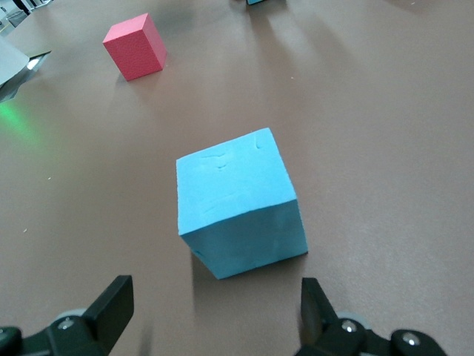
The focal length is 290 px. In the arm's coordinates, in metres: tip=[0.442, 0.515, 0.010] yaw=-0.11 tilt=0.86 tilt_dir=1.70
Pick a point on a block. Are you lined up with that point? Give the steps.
Block: pixel (239, 219)
Spot straight below the gripper: (231, 296)
Offset right in the picture ≈ 0.022 m
Offset up in the picture ≈ 0.019 m
Picture right, in the arm's axes = (cos(yaw), sin(yaw)) = (cos(-0.11), sin(-0.11)) = (0.994, -0.110)
Picture up, in the arm's axes = (-sin(yaw), cos(yaw)) = (0.110, 0.994)
Move = offset right × picture right + offset up × picture up = 0.022 × (0.994, -0.110) + 0.019 × (0.110, 0.994) = (0.024, 0.016) m
New position = tip + move = (0.442, 0.515) + (0.024, 0.016) = (0.466, 0.531) m
Distance to move = √(0.024² + 0.016²) = 0.029 m
Lined up (within 0.02 m)? 0.029 ≥ 0.02, so no
